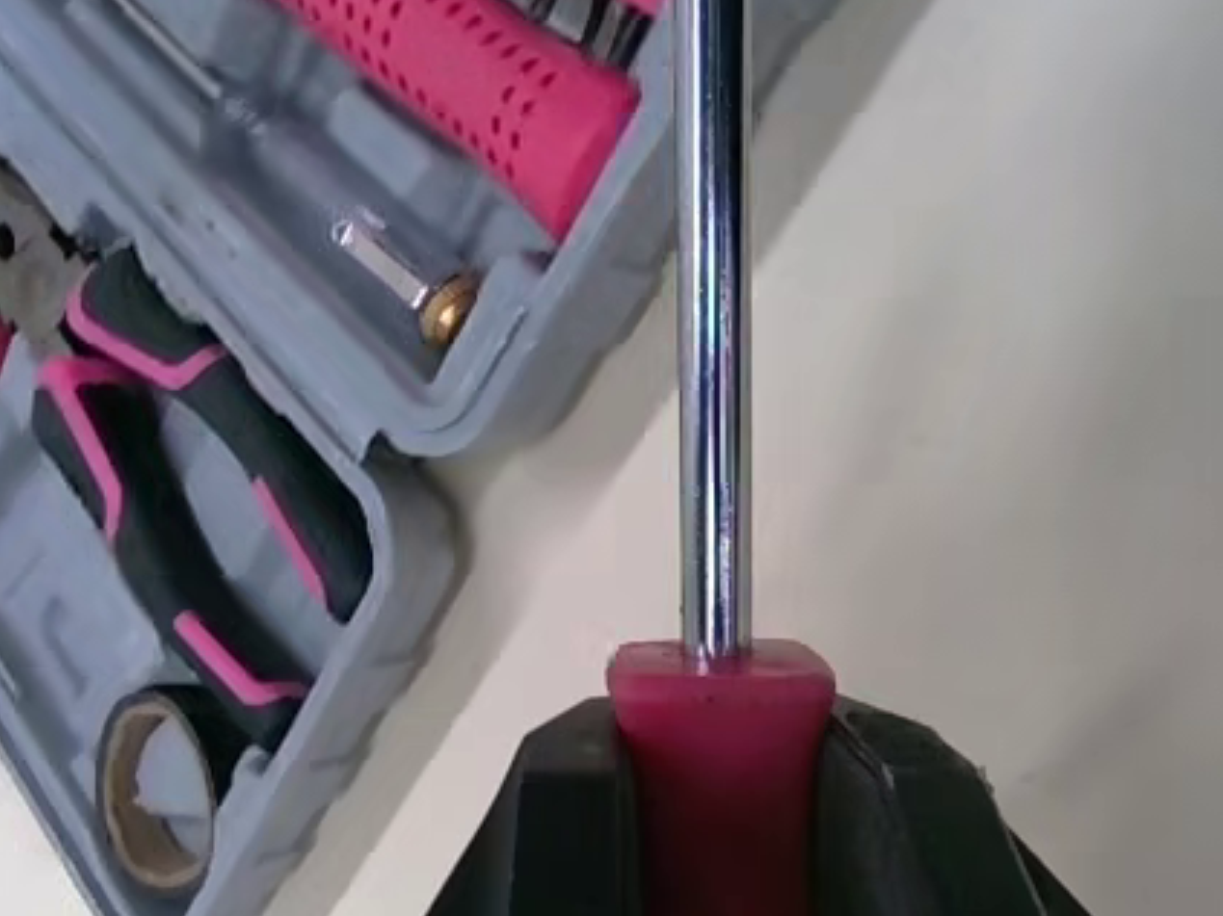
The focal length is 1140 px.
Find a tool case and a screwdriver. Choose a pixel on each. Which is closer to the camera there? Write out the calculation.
Tool case: at (21, 642), depth ≈ 26.9 cm
Screwdriver: at (388, 247), depth ≈ 19.0 cm
Depths: 19.0 < 26.9
Closer: screwdriver
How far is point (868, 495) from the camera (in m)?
0.16
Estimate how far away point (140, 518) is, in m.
0.23
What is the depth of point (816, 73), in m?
0.16
